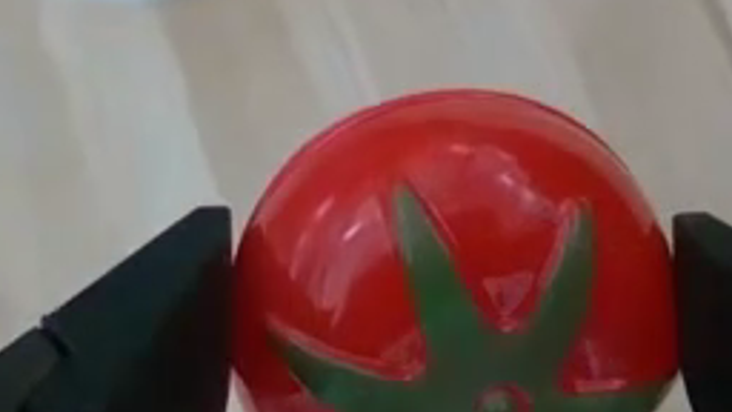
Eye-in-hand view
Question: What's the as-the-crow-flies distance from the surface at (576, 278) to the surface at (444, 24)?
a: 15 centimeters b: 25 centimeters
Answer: b

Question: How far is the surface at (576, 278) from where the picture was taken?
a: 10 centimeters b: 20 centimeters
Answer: a

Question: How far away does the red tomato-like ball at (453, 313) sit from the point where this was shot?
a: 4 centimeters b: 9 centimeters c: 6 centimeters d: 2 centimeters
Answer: b

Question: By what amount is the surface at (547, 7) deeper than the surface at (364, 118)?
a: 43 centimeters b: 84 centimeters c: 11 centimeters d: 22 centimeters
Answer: d

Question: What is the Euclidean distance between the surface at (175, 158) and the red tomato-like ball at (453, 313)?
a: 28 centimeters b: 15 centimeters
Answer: a

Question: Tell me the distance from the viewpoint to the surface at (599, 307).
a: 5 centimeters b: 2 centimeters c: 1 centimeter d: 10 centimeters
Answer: d

